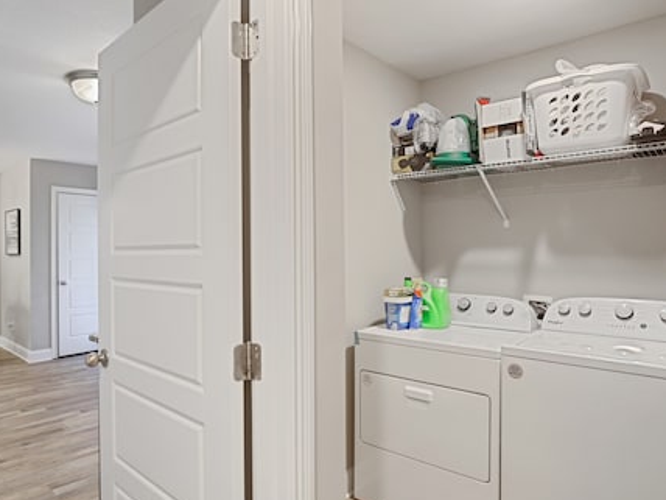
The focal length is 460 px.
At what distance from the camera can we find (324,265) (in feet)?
3.48

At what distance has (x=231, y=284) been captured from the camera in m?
1.07

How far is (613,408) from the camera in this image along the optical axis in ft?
5.49

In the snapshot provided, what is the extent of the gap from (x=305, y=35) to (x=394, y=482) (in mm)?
1967

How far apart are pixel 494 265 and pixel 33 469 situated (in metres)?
2.86

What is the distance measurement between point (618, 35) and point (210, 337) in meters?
2.37

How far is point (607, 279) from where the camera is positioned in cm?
230

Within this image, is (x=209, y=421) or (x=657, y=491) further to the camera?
(x=657, y=491)

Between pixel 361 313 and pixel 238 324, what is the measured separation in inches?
55.9

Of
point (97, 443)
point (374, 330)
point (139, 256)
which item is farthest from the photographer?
point (97, 443)

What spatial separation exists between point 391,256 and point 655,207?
3.97 ft

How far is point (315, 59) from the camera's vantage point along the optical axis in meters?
1.05

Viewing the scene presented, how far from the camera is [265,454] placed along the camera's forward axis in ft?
3.45

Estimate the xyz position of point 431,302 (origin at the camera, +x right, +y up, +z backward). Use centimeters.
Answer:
(50, -28, -243)

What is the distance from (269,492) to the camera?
3.41ft

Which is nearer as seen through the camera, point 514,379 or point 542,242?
point 514,379

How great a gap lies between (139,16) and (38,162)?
4156mm

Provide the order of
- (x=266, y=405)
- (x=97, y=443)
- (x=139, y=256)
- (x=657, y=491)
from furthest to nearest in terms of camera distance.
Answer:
(x=97, y=443) → (x=657, y=491) → (x=139, y=256) → (x=266, y=405)

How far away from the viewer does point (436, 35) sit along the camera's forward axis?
91.7 inches

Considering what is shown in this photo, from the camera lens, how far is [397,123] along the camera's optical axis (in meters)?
2.60

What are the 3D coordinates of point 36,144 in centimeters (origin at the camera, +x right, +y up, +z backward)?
(-291, 104, -423)

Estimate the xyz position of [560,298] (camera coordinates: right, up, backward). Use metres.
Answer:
(1.13, -0.24, -2.42)

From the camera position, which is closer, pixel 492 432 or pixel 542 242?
pixel 492 432
